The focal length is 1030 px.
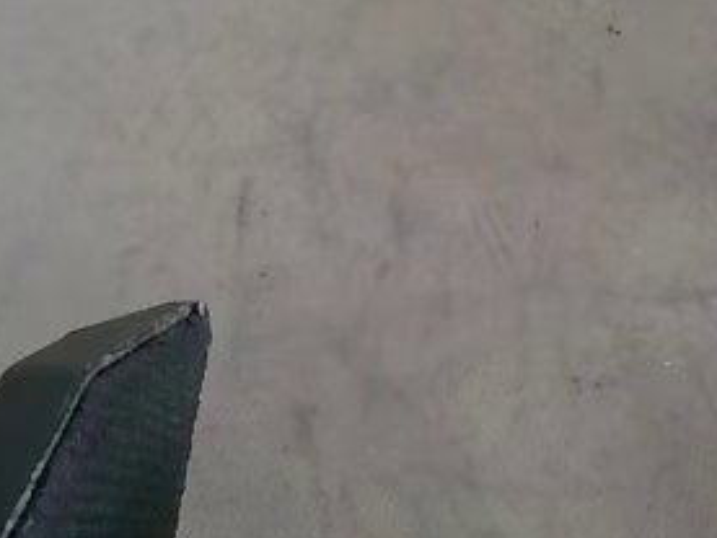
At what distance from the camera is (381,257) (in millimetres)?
140

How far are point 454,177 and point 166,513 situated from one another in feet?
0.248

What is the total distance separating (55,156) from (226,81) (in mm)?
28

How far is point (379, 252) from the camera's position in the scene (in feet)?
0.461

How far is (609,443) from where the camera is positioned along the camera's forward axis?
125 mm

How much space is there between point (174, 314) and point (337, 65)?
7.7 centimetres

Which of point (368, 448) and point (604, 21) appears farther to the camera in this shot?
point (604, 21)

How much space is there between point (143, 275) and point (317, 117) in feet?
0.121

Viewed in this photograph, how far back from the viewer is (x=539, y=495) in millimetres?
120

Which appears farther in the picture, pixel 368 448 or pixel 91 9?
pixel 91 9

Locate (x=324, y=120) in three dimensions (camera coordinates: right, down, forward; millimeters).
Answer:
(-5, -23, 154)

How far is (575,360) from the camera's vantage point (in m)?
0.132

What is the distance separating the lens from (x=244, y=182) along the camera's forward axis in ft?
0.481

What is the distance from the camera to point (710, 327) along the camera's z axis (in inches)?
5.35

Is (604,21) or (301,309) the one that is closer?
(301,309)

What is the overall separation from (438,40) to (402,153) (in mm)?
27

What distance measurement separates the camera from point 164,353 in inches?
3.56

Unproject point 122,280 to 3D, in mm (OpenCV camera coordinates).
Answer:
(-31, 1, 136)

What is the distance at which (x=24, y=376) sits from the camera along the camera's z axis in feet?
0.251

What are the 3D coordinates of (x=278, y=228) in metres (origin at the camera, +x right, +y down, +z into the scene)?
(-0.011, -0.006, 0.142)
